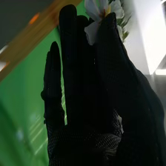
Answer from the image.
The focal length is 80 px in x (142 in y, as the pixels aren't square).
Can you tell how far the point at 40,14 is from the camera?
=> 0.226 m
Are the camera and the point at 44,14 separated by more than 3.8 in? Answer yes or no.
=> yes
